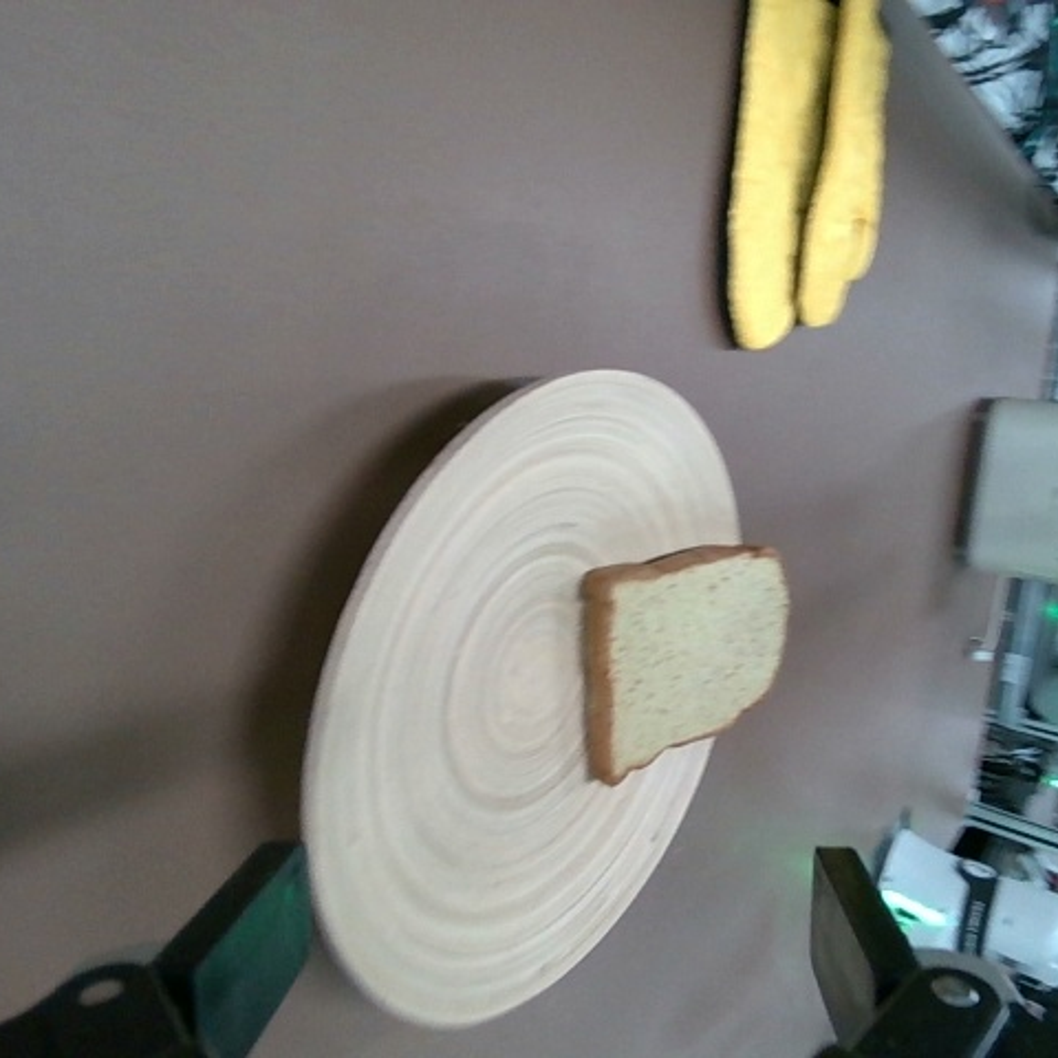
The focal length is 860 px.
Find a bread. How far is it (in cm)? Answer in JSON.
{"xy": [682, 629], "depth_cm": 45.9}
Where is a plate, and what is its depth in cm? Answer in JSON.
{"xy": [474, 860], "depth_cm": 38.8}
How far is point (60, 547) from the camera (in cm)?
23.4
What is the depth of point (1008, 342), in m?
1.251
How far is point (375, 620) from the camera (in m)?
0.290
